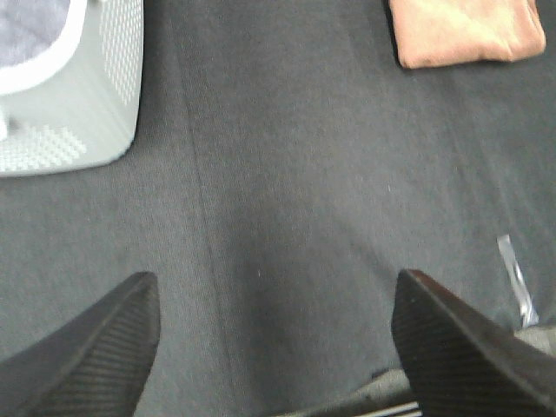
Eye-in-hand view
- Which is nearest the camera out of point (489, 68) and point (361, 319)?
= point (361, 319)
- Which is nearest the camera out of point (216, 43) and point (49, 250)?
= point (49, 250)
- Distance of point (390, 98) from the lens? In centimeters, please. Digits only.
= 49.2
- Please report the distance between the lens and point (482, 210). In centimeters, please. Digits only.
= 45.9
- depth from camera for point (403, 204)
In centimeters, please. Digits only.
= 45.5
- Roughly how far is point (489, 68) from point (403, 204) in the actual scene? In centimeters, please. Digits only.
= 20.6
